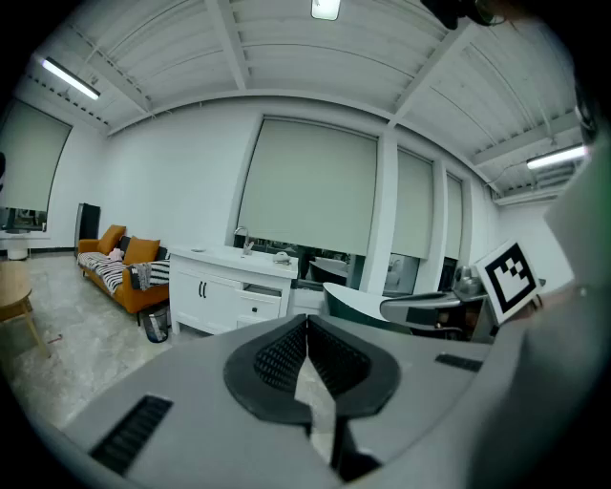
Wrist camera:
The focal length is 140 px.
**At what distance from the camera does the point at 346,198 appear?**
roughly 1.634 meters

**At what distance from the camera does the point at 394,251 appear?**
roughly 1.681 meters

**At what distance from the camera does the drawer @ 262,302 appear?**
roughly 0.847 meters

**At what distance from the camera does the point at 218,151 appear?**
roughly 1.366 meters

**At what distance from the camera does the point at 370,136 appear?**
roughly 1.622 meters

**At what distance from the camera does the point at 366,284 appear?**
roughly 1.558 meters

